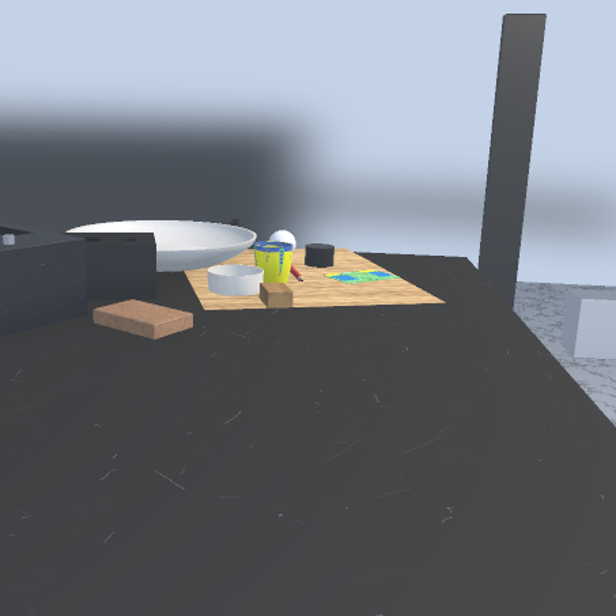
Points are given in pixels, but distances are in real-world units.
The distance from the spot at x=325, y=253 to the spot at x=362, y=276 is 7.3 centimeters.
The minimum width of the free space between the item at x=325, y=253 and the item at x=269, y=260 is 8.7 centimeters.
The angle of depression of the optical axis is 15°.
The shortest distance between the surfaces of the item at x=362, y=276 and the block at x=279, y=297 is 11.6 centimeters.
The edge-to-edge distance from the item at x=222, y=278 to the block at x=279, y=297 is 1.7 centimeters.
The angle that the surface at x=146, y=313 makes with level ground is 0°.
